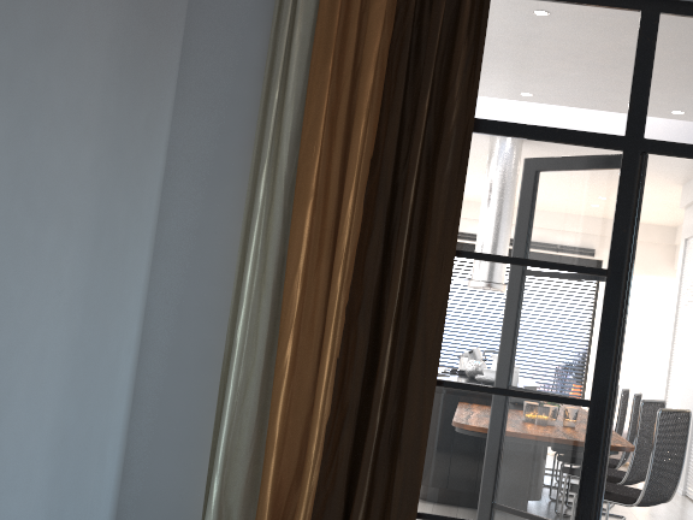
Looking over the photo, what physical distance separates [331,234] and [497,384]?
886 mm

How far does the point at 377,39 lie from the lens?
13.0 ft

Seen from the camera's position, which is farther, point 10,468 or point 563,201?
point 563,201

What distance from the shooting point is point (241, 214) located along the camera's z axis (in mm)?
4071

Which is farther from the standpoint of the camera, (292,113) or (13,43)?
(292,113)

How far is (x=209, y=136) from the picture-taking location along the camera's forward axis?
4.11 m

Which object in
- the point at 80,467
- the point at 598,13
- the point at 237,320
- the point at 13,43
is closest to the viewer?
the point at 13,43

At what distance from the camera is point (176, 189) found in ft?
13.5

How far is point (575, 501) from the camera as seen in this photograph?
4050 mm

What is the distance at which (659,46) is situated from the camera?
413cm

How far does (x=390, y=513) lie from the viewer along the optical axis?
3731mm

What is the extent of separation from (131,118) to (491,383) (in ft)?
5.46

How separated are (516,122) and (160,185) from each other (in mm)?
1396

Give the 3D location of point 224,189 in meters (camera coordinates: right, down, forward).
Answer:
(-0.46, -0.26, 4.09)

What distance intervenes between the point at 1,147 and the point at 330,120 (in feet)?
4.83

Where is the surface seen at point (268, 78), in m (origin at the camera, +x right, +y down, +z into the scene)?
(-0.29, -0.68, 4.05)

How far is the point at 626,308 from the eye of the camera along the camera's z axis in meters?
4.07

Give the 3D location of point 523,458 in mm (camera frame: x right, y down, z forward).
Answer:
(690, 770, 4090)

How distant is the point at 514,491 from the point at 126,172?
1.88m

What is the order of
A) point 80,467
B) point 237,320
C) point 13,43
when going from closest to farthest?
point 13,43 → point 80,467 → point 237,320

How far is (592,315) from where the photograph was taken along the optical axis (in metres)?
4.09

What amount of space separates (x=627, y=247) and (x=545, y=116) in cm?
61
